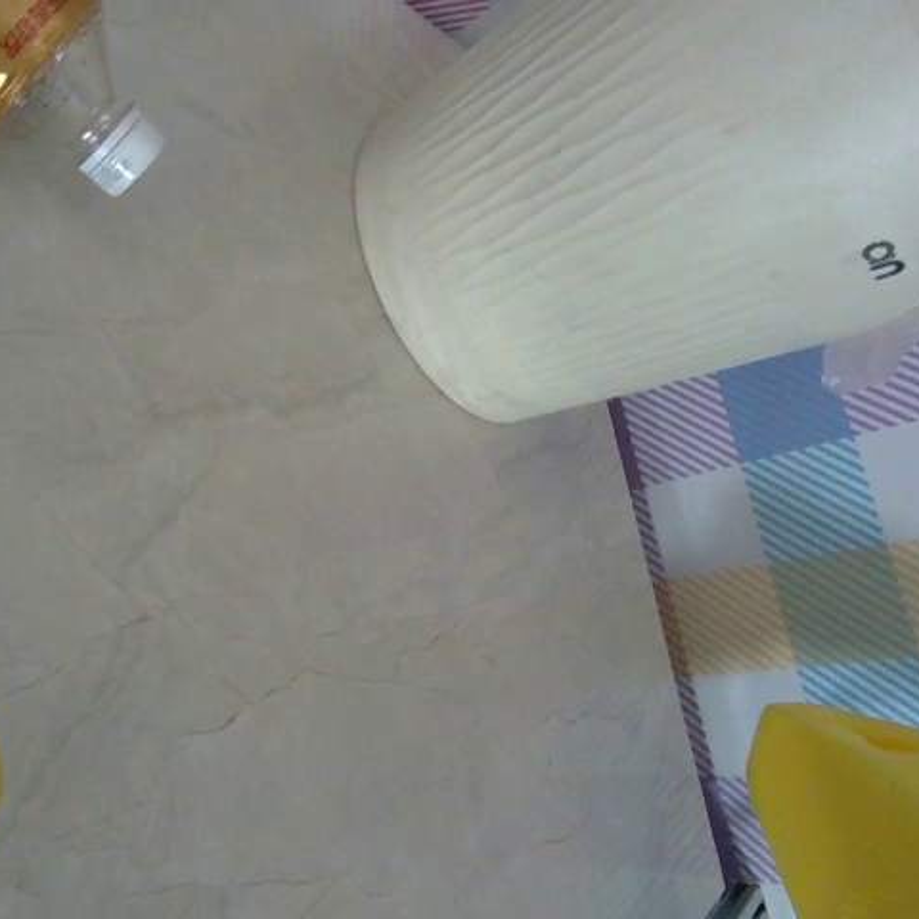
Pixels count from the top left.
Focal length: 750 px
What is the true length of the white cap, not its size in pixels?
2.9 cm

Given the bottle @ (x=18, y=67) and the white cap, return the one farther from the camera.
The white cap

